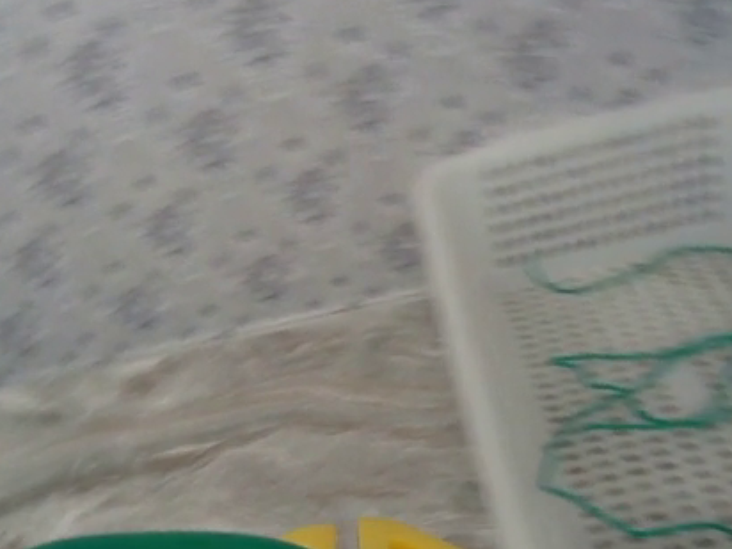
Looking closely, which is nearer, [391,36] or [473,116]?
[391,36]

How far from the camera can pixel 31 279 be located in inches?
21.97

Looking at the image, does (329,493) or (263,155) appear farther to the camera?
(263,155)

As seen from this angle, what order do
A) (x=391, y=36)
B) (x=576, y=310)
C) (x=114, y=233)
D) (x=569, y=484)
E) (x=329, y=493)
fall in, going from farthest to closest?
(x=114, y=233), (x=576, y=310), (x=391, y=36), (x=329, y=493), (x=569, y=484)

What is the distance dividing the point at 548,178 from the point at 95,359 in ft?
1.35

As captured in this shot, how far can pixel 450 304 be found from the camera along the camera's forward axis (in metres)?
0.38

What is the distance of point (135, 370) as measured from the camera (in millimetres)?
573

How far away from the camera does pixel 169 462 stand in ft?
1.59

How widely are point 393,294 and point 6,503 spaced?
33.5 centimetres

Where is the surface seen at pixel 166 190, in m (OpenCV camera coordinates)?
(-0.151, -0.063, 0.518)

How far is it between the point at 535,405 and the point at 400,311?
0.15 m

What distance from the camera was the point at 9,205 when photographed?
0.52 m

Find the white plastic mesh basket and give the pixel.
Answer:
(603, 141)

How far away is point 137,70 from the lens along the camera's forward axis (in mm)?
463

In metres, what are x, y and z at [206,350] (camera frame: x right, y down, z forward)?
(-0.133, 0.064, 0.572)

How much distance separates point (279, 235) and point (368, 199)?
0.08 metres

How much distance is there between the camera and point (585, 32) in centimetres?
46.9

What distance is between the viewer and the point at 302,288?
1.904ft
